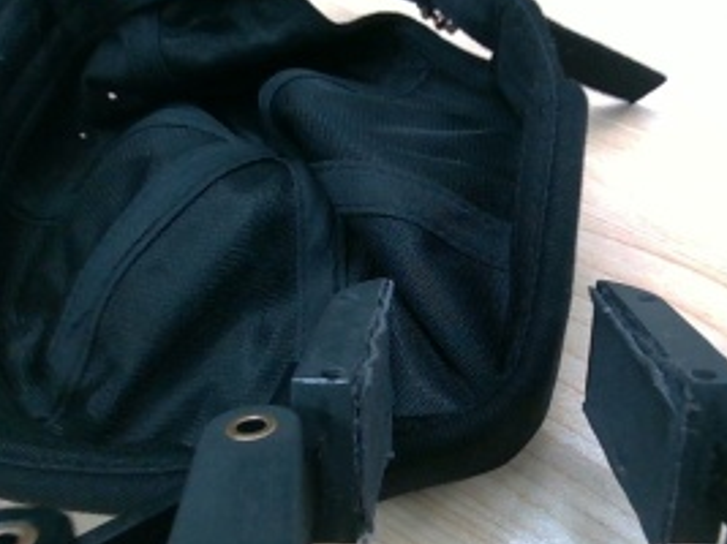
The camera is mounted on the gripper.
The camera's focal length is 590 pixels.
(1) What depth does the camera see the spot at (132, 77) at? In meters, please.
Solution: 0.211m
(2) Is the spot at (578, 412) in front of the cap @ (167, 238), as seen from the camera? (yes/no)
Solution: Yes
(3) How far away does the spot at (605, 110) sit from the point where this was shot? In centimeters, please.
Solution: 20.3cm
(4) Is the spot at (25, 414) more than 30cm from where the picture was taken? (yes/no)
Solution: No
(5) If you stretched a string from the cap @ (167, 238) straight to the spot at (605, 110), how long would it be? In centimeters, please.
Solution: 15.1cm
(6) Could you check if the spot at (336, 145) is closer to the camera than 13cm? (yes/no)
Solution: No
